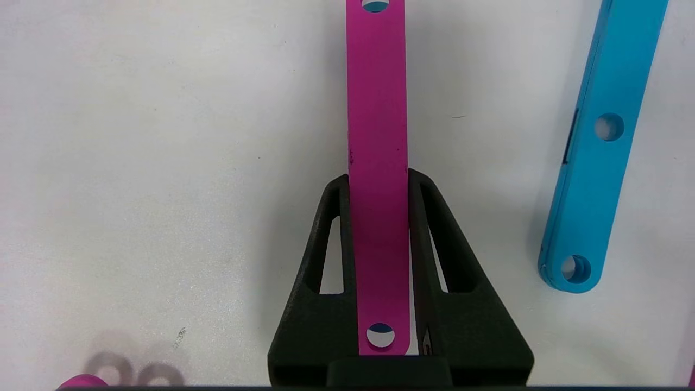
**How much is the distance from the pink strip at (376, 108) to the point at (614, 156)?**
about 84 millimeters

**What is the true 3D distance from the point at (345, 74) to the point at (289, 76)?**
about 21 millimeters

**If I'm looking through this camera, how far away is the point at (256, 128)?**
about 130 millimeters

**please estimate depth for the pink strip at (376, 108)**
about 113 millimeters

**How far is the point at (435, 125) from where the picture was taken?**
about 129 millimeters

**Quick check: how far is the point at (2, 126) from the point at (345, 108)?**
about 129 millimeters

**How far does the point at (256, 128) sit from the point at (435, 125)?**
about 66 millimeters

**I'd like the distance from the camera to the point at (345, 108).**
about 129 millimeters

